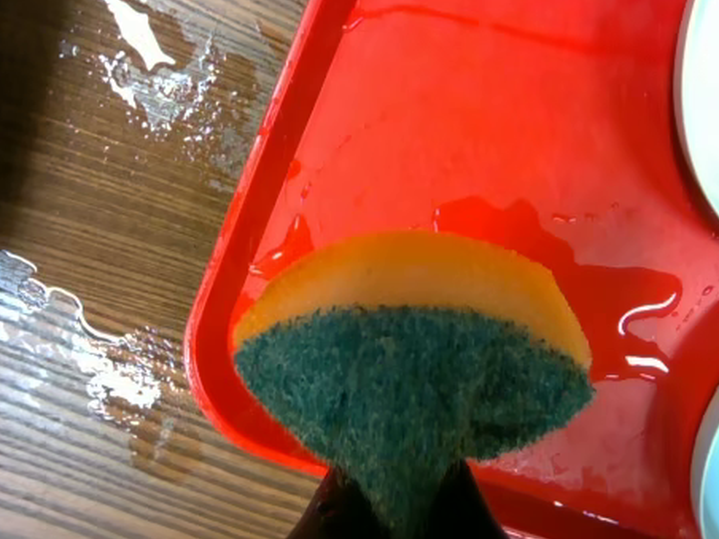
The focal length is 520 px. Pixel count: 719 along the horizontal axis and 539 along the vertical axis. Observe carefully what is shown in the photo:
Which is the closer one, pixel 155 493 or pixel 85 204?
pixel 85 204

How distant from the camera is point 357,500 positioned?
6.5cm

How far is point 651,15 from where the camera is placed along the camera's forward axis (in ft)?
0.633

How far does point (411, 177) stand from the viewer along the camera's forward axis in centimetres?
20.6

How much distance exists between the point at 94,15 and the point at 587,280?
218 mm

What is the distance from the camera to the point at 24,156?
0.203 metres

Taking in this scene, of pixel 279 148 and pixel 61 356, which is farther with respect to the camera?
pixel 61 356

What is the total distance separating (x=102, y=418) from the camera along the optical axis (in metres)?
0.229

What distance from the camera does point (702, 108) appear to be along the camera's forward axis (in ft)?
0.633

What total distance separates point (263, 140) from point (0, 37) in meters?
0.100

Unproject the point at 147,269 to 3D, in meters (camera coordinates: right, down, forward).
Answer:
(-0.084, 0.000, 0.214)

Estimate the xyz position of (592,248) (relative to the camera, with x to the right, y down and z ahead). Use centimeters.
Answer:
(10.0, -0.9, 21.4)

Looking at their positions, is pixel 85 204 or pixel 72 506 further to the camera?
pixel 72 506

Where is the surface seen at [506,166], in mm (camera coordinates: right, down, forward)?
(60, -42, 206)

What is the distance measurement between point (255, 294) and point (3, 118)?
11.1 cm

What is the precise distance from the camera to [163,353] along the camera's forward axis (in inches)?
8.76

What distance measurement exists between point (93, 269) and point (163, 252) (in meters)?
0.028

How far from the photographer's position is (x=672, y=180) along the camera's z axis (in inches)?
8.18

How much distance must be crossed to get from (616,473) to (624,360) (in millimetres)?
59

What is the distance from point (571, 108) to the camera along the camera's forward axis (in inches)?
7.91
